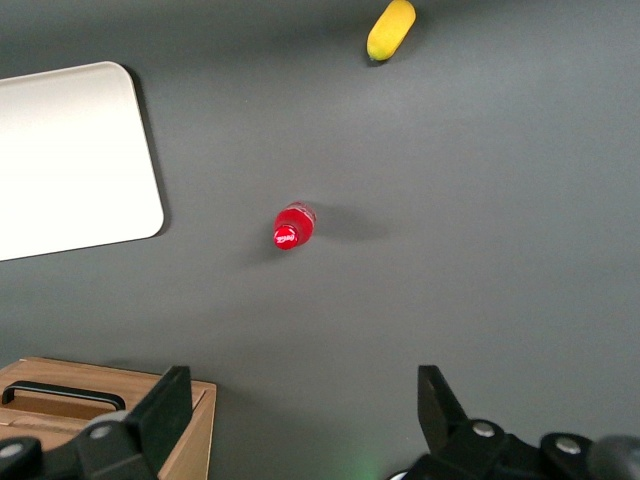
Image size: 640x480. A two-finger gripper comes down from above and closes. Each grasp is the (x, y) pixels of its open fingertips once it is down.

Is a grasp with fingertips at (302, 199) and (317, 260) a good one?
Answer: No

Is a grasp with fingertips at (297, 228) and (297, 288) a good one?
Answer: No

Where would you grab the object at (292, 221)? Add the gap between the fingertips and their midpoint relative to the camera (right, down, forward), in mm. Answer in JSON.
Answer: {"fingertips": [[289, 200], [297, 262]], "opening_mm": 76, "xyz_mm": [-37, -10, 462]}

